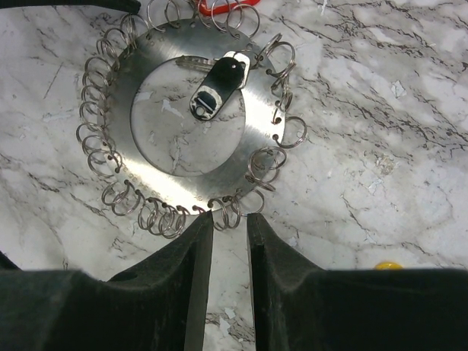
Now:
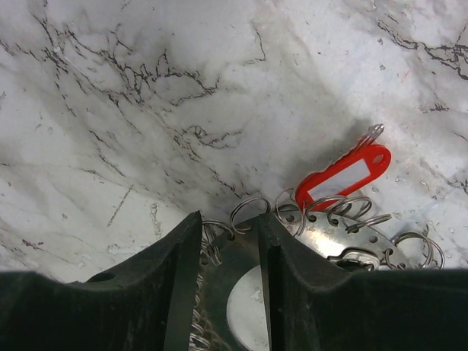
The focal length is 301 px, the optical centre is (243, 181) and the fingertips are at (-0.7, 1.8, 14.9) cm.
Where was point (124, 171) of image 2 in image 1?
[57, 53]
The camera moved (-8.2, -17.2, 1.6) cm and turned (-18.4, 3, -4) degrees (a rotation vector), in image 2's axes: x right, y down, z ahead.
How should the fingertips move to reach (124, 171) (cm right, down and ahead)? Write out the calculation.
Match in image 1: (57, 53)
Lens distortion: small
Corrected for the turn = (57, 53) rotated by (18.4, -3, 4) degrees = (1, -113)
Disparity in y = -113 - 171 = -284 px
Pixels from centre = -113 - 181 = -294 px
Depth = (focal length * move down - pixels from centre * move ahead) / disparity = (301 * (-17.2) - (-294) * 1.6) / (-284) = (-5177.2 - (-470.4)) / (-284) = -4706.8 / (-284) = 16.6 cm
Right of the camera = (x - centre x) * depth / focal length = (124 - 243) * 16.6 / 301 = -6.6 cm
Down from the camera = (y - centre y) * depth / focal length = (171 - 181) * 16.6 / 301 = -0.6 cm
Offset = (right, down, depth) - fingertips = (-6.6, -0.6, 16.6) - (-0.7, 1.8, 14.9) = (-5.9, -2.4, 1.7) cm
Between the fingers? no
